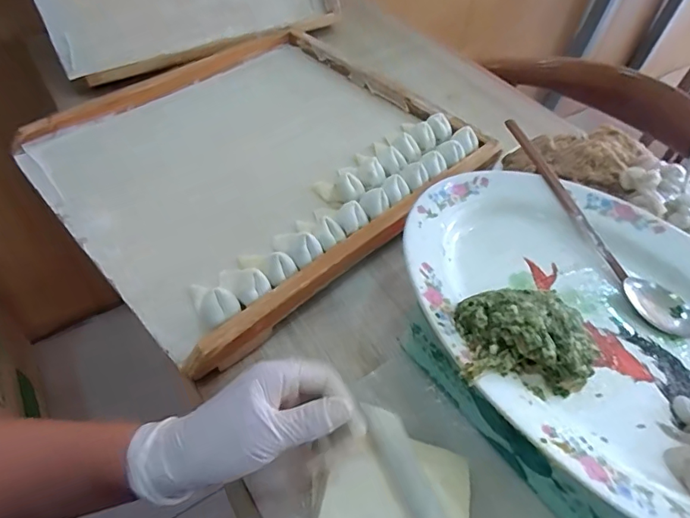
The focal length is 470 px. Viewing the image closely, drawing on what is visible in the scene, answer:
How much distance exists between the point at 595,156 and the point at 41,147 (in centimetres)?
63.7

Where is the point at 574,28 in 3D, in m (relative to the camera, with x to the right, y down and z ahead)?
(0.817, -0.825, 1.739)

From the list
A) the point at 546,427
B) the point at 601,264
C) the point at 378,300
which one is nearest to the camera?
the point at 546,427

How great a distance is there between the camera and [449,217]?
1.373 ft

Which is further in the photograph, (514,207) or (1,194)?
(1,194)

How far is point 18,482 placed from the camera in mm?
307

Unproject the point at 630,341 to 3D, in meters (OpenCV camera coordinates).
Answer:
(0.214, 0.062, 0.369)

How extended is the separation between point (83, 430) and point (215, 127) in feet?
1.450

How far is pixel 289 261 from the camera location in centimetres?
44.3

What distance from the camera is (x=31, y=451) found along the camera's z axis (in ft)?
1.010

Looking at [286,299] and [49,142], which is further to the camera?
[49,142]

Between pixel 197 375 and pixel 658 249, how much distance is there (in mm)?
400

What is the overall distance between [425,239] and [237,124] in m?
0.366

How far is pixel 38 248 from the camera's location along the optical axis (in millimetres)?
1033

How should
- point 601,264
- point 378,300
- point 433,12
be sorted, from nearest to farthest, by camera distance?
point 601,264, point 378,300, point 433,12

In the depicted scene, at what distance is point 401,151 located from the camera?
1.852 ft

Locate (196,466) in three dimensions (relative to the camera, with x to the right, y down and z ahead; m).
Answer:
(-0.089, 0.124, 0.277)

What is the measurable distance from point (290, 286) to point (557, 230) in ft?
0.789

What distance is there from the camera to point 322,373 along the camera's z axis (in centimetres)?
31.7

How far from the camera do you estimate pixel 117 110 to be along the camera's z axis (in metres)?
0.616

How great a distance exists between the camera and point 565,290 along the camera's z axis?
395mm

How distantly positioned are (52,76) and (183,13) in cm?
28.5

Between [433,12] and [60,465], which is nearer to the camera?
[60,465]
